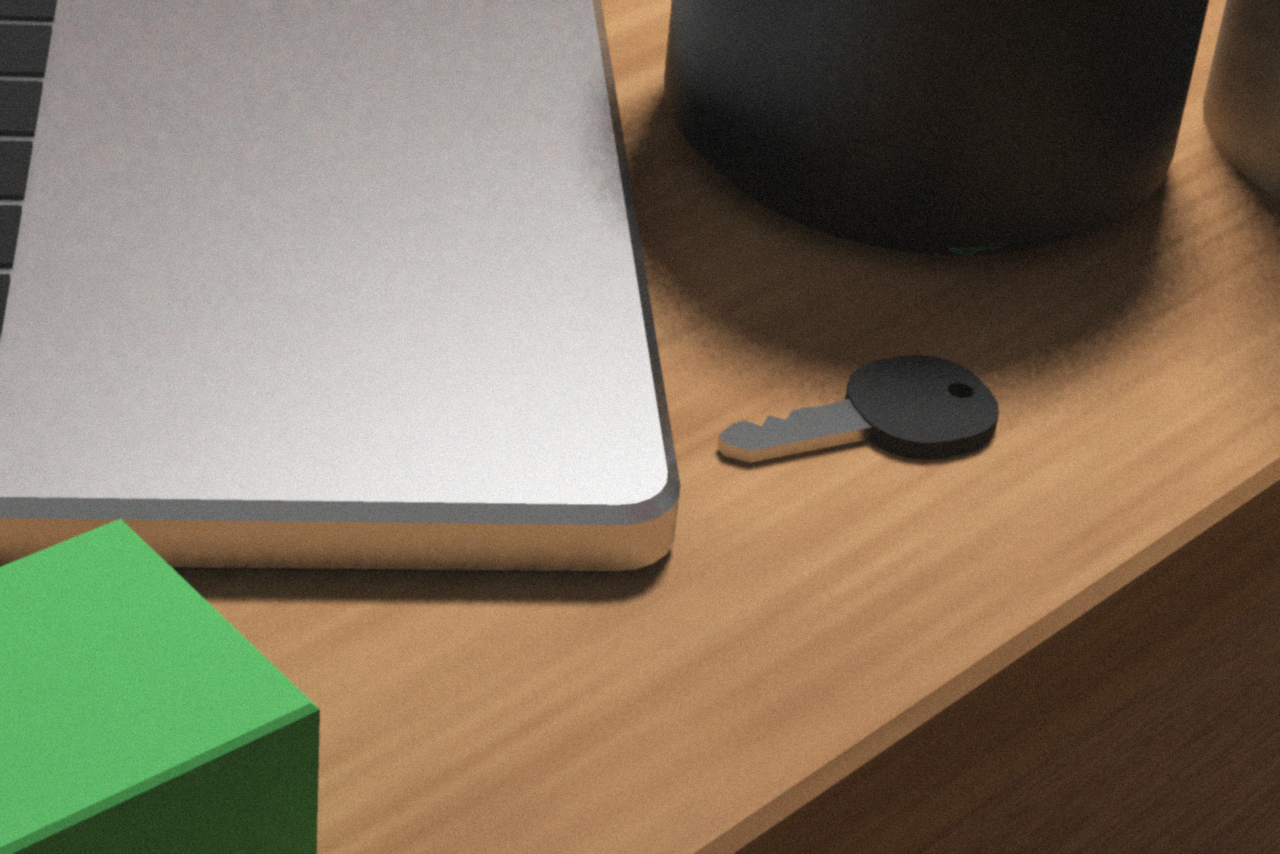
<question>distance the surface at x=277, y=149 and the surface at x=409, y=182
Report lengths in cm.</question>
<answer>Approx. 2.3 centimeters.</answer>
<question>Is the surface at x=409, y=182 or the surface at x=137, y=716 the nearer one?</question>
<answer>The surface at x=137, y=716.</answer>
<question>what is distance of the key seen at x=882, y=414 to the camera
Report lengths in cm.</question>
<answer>Approx. 41.5 centimeters.</answer>
